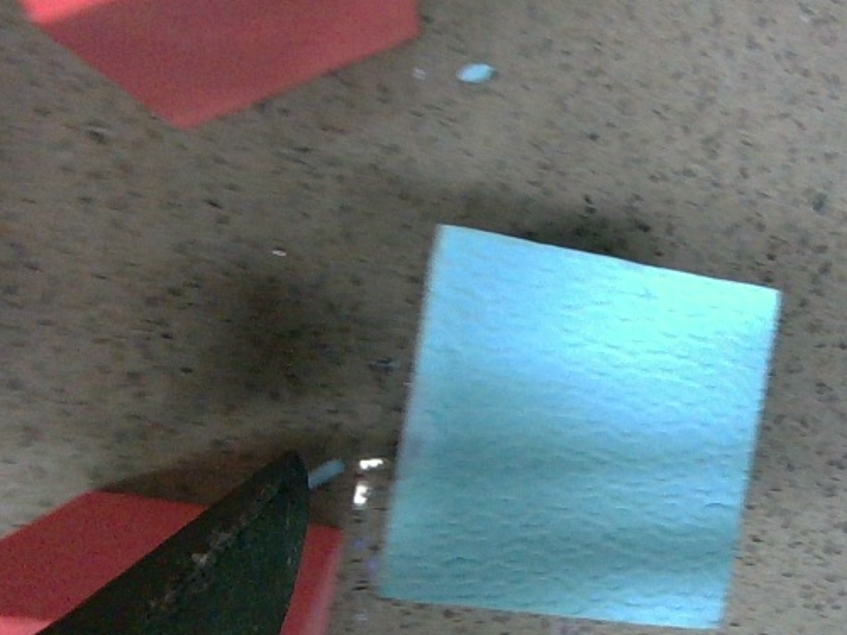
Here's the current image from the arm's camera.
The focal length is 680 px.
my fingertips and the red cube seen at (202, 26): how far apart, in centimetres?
10.1 cm

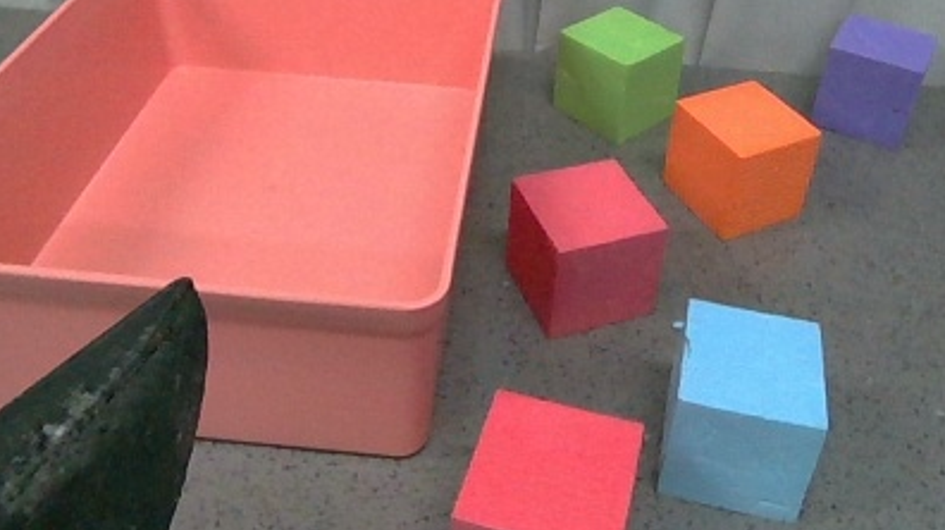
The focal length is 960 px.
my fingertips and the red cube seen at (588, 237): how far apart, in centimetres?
35.9 cm

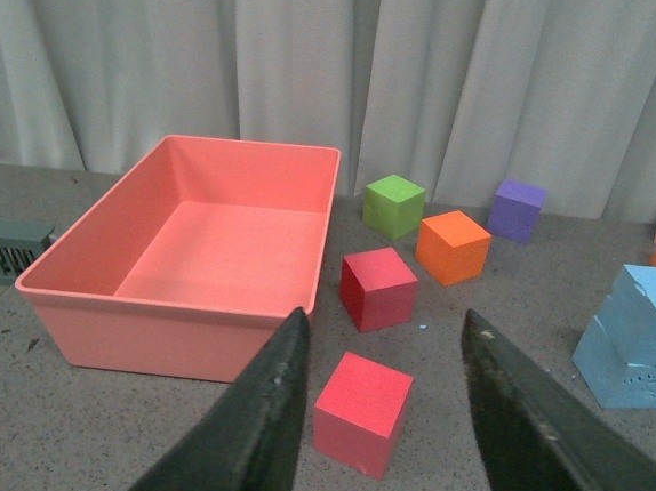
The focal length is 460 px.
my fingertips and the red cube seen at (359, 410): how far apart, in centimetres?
26.1 cm

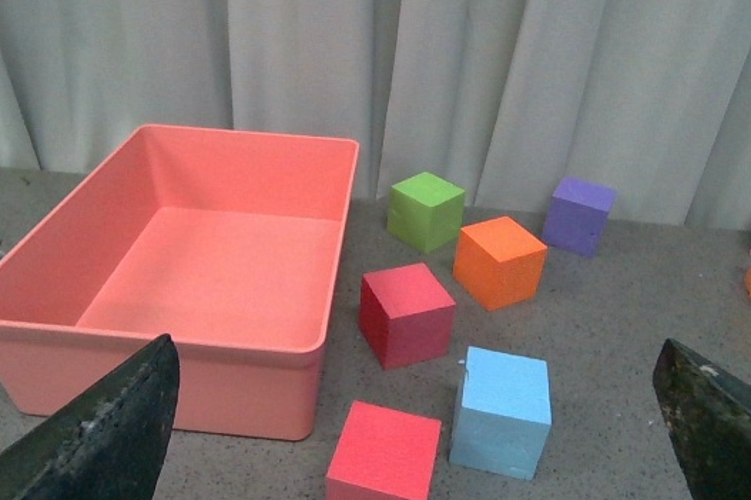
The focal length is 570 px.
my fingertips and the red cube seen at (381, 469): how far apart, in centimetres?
26.2 cm

